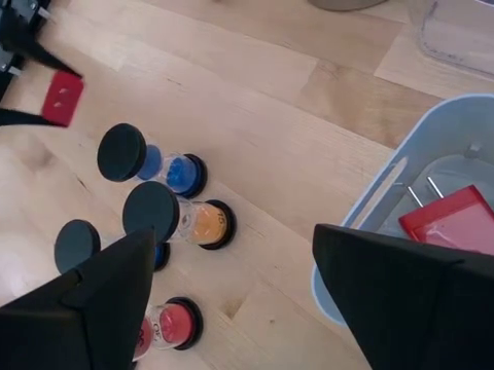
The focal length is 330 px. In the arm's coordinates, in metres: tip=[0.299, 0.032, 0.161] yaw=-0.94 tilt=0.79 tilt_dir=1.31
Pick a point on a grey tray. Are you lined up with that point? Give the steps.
Grey tray: pixel (415, 195)
Spot straight below the gripper: (344, 252)
Error right in the picture ≈ 0.051 m
Error up in the picture ≈ 0.039 m
Picture right, in the arm's axes = (cos(yaw), sin(yaw)) = (cos(-0.94), sin(-0.94)) = (0.590, -0.808)
Picture up, in the arm's axes = (-sin(yaw), cos(yaw)) = (0.808, 0.590)
Move = error right * picture right + error up * picture up = 0.051 * (0.590, -0.808) + 0.039 * (0.808, 0.590) = (0.062, -0.018) m
New position = tip + move = (0.299, 0.032) + (0.062, -0.018) = (0.361, 0.014) m
Length of the move = sqrt(0.062^2 + (-0.018)^2) = 0.065 m
Lined up (within 0.02 m)? 0.065 >= 0.02, so no
